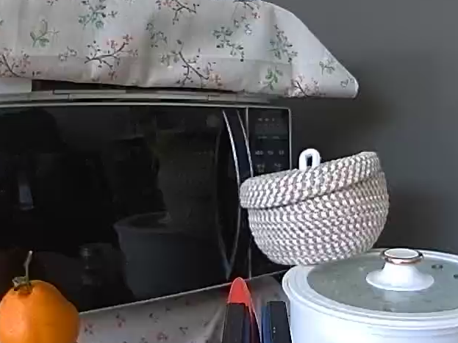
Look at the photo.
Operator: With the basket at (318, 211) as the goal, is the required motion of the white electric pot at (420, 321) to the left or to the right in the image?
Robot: Left
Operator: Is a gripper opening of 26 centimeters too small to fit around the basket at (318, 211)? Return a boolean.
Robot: False
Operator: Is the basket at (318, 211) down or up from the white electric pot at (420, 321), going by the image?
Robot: Up
